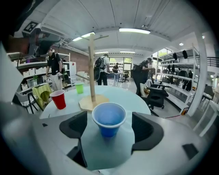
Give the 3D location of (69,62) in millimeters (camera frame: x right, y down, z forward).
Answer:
(-2262, -1383, 2382)

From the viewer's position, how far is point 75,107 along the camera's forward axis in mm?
217

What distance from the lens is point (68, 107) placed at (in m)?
0.208

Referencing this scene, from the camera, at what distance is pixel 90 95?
313 mm

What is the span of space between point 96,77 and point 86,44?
3.321 metres

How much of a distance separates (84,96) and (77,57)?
4.832 m

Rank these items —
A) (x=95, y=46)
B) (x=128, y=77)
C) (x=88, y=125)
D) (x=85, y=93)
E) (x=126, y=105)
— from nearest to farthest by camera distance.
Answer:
(x=88, y=125)
(x=126, y=105)
(x=85, y=93)
(x=95, y=46)
(x=128, y=77)

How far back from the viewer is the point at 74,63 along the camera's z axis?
9.318 feet

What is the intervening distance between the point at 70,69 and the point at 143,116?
3.626 metres

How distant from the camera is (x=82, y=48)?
11.355ft

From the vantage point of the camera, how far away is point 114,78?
205.0 centimetres

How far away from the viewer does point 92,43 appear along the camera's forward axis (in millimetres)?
182

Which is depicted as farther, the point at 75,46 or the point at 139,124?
the point at 75,46

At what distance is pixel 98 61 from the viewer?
1594 mm

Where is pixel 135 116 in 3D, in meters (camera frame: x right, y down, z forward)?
(0.054, 0.059, 0.089)

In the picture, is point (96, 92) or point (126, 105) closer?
point (126, 105)

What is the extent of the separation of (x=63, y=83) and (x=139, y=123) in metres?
3.186
